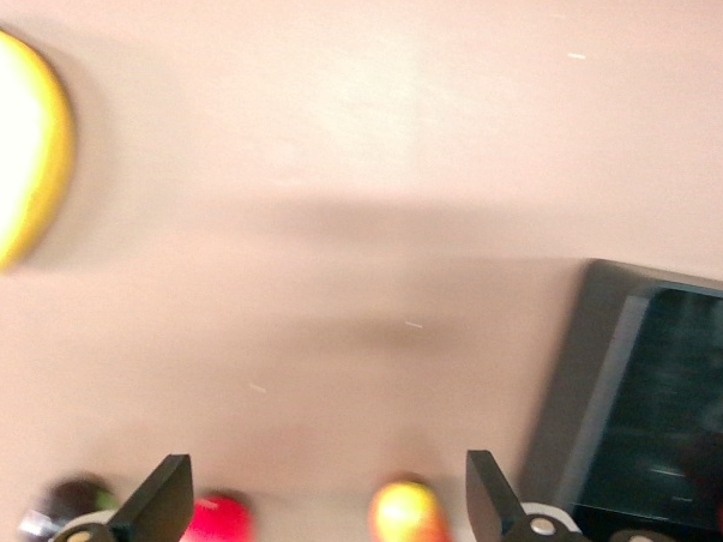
<question>In the wrist camera image, what side-to-side and up-down translation aligns the tool tip with the banana at (16, 151)?</question>
<answer>Translate 24.6 cm to the left and 14.7 cm up.</answer>
<question>Range to the banana at (16, 151)?</question>
<answer>The depth is 34.2 cm.</answer>
